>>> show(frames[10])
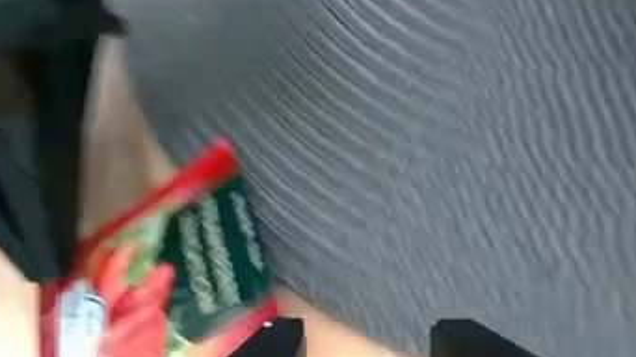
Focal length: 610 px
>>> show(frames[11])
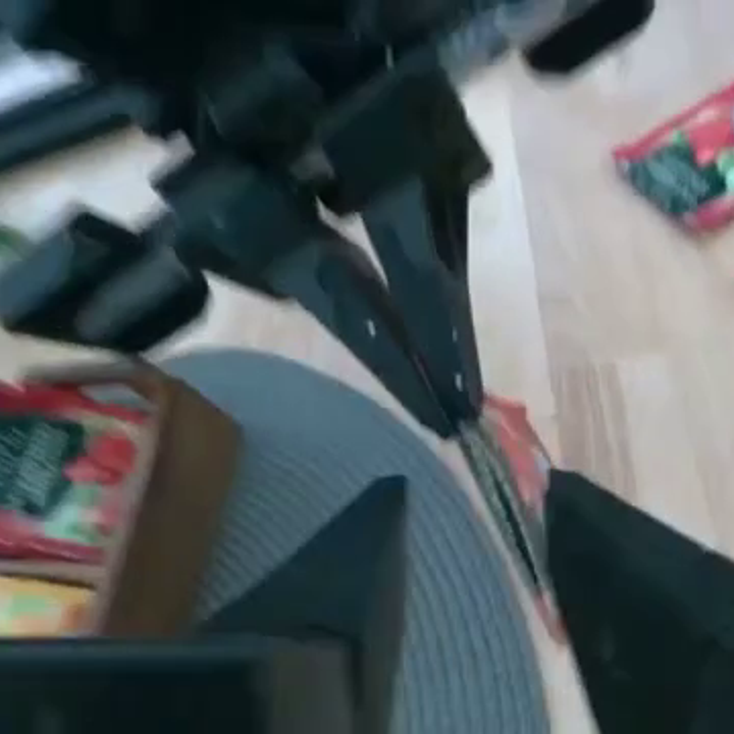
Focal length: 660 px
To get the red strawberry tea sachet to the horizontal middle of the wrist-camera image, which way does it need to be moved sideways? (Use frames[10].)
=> right
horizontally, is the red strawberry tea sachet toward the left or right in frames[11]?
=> left
